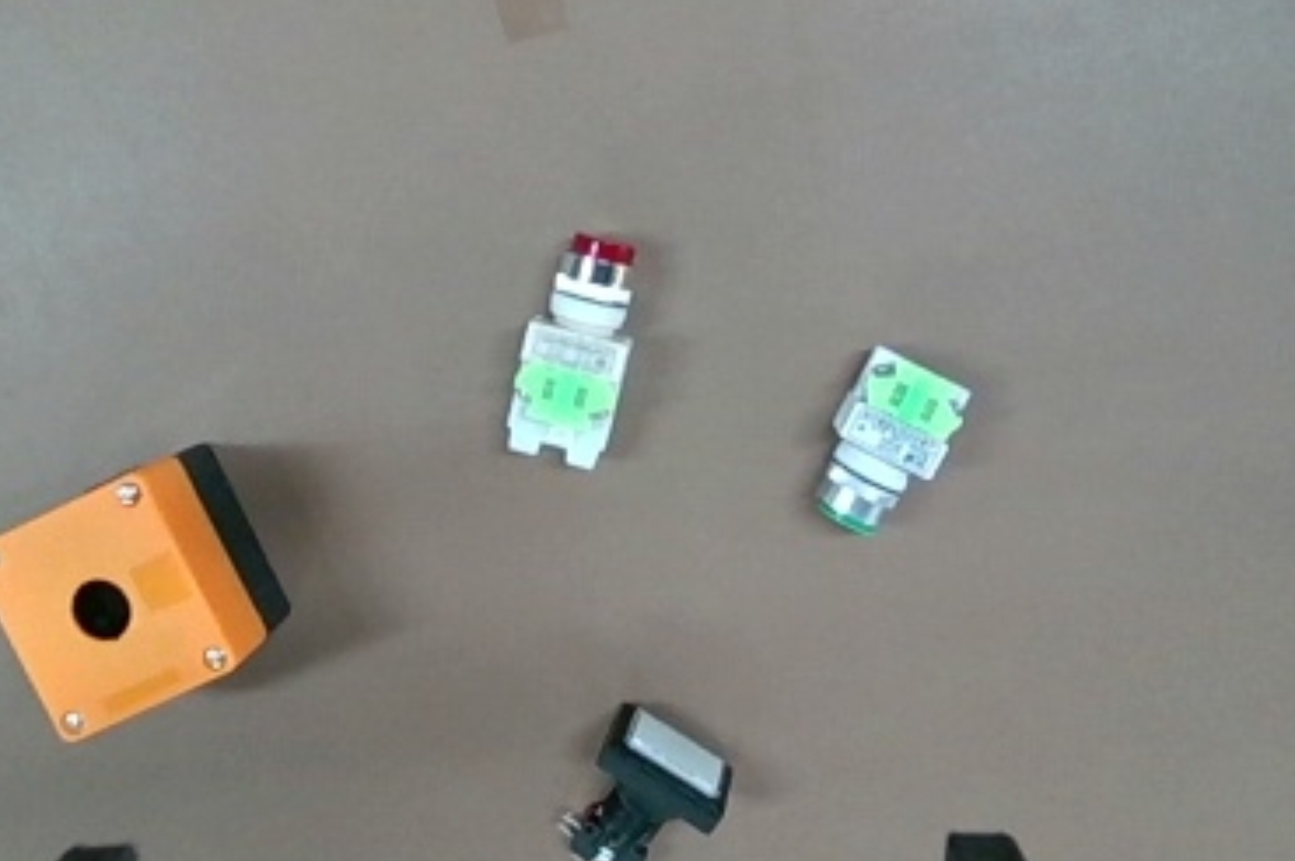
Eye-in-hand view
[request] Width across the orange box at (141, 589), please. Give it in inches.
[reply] 3.5 in
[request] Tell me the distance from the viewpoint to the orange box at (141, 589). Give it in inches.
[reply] 18.3 in
